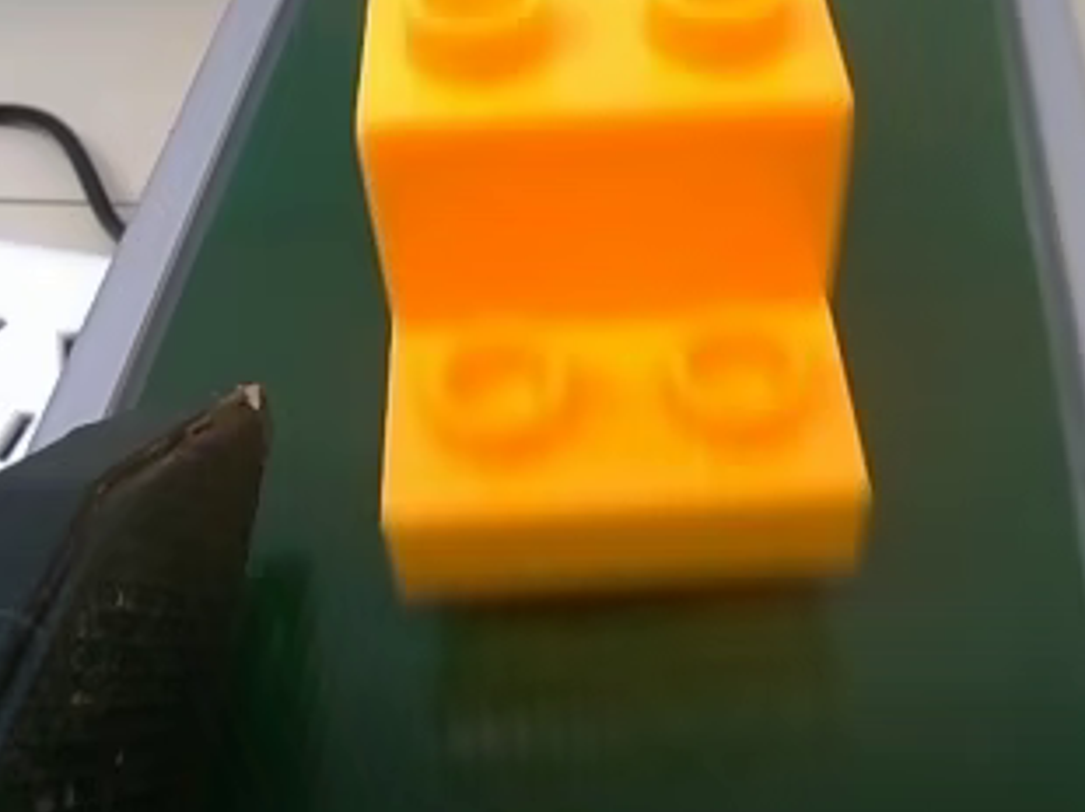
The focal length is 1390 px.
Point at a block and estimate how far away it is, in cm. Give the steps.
Position in the image: (603, 176)
Opposite edges: (372, 218), (844, 194)
Size in the image = √((844 - 372)² + (218 - 194)²) = 473 px
Actual size ≈ 3.2 cm
Distance from the camera = focal length · actual size / size in the image = 1390 · 3.2 / 473 = 9.4 cm
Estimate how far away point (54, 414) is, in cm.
11.7
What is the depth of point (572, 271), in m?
0.096
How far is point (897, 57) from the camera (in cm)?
14.5
